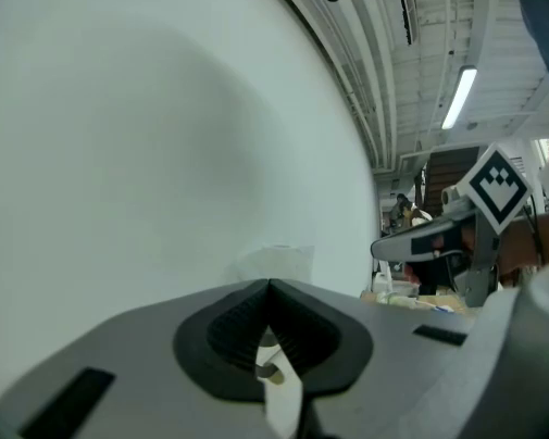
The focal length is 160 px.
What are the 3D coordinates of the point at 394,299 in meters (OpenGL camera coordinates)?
(0.842, -0.583, -0.983)

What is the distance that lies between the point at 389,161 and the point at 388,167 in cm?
34.6

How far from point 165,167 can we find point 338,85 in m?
1.744

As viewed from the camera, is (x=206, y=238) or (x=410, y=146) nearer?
(x=206, y=238)

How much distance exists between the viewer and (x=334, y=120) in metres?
0.812

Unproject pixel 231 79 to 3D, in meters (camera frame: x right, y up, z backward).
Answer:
(-0.079, 0.257, -0.233)

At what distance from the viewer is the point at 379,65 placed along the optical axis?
34.78 inches

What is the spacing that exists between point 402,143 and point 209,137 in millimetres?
3459

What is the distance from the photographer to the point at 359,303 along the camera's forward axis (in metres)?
0.073

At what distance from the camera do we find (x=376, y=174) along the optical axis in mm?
3250

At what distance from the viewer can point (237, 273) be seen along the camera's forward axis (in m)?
0.241

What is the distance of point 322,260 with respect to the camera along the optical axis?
516mm

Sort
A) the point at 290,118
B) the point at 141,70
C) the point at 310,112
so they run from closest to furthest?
1. the point at 141,70
2. the point at 290,118
3. the point at 310,112

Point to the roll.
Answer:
(282, 260)

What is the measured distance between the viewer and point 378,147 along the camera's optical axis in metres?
2.241

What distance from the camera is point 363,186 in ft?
4.839

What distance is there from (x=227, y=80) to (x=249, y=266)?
1.073ft

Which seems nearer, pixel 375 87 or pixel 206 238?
pixel 206 238
